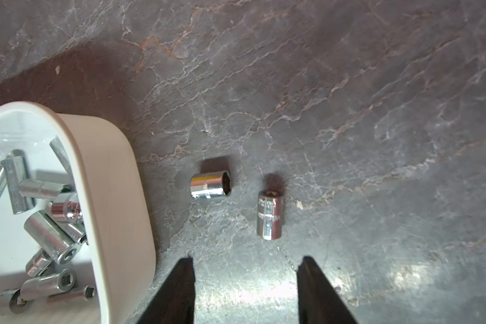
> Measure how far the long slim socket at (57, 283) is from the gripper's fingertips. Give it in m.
0.214 meters.
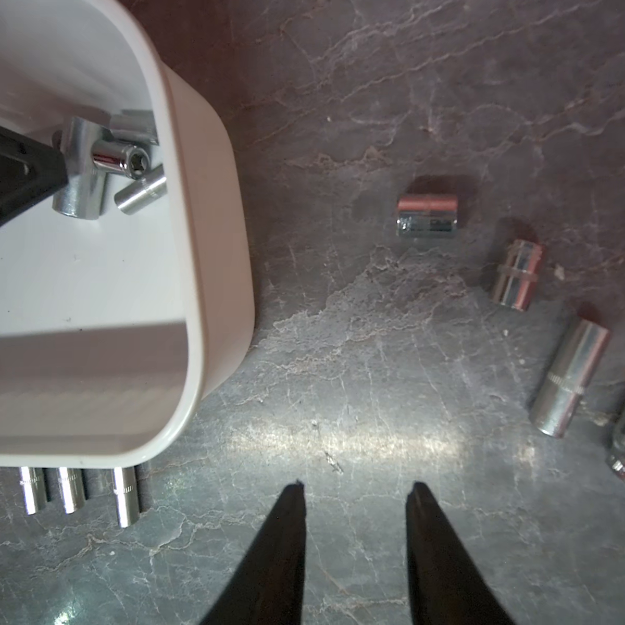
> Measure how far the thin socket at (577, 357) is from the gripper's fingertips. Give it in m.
0.108 meters.
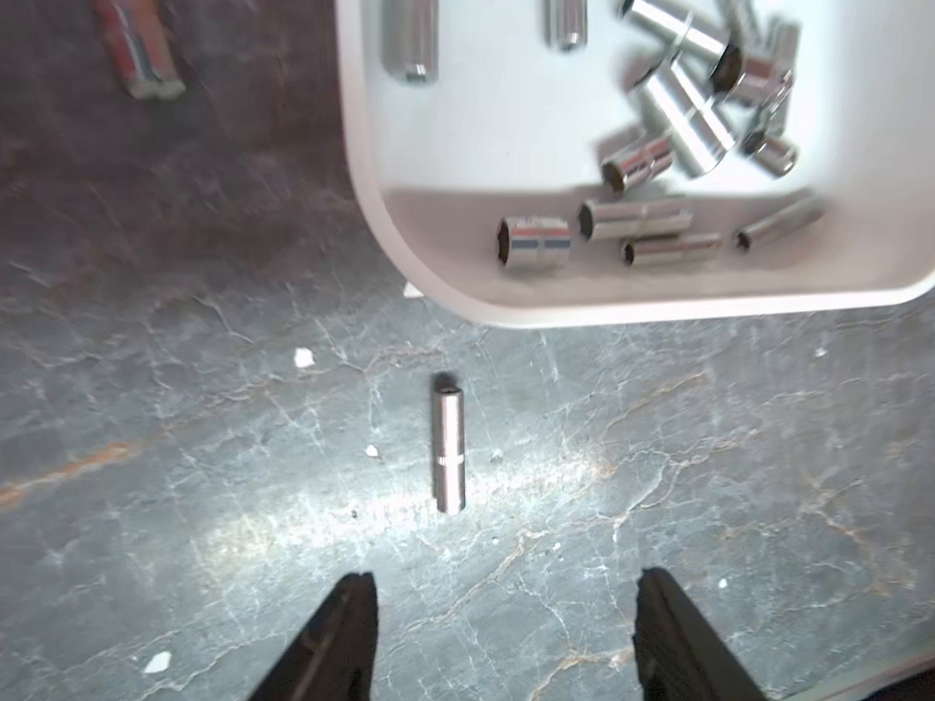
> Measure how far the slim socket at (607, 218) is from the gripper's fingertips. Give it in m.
0.145 meters.
